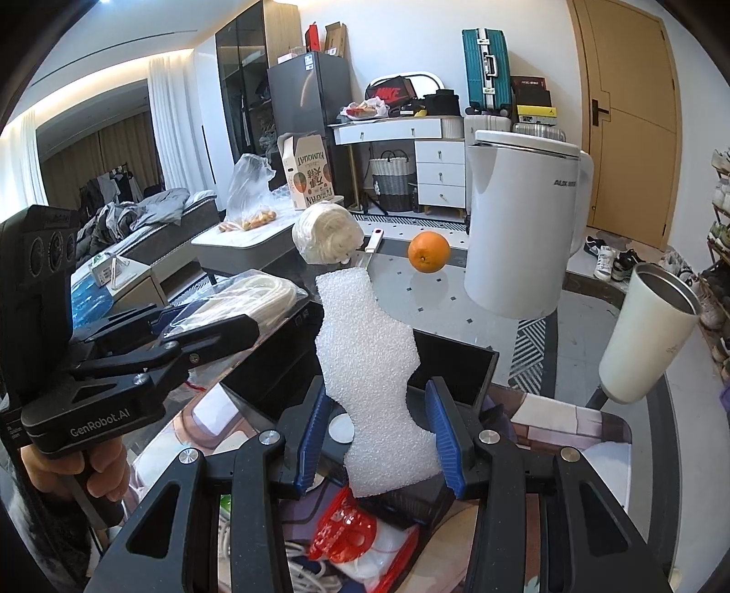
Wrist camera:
From the camera, how far is the black tray at (x=456, y=360)?
(A) 4.4 in
(B) 15.0 in
(C) 8.1 in
(D) 2.4 in
Answer: C
The black tray at (x=456, y=360) and the spot at pixel (x=280, y=259): distance?
(A) 28.8 in
(B) 77.5 in
(C) 17.6 in
(D) 47.3 in
Answer: C
Looking at this photo, what's the depth of the spot at pixel (x=188, y=173)?
(A) 190.0 in
(B) 98.9 in
Answer: B
For the spot at pixel (x=292, y=435) and the spot at pixel (x=462, y=270), whose distance to the camera is larger?
(A) the spot at pixel (x=292, y=435)
(B) the spot at pixel (x=462, y=270)
Answer: B
The spot at pixel (x=589, y=284) closer than the spot at pixel (x=280, y=259)?
(A) Yes
(B) No
Answer: A
Which one is closer up, the spot at pixel (x=362, y=217) or the spot at pixel (x=468, y=345)?
(A) the spot at pixel (x=362, y=217)
(B) the spot at pixel (x=468, y=345)
Answer: B
Checking: how far is the spot at pixel (x=188, y=173) from the spot at pixel (x=589, y=284)?
(A) 96.1 in
(B) 151.0 in
Answer: B
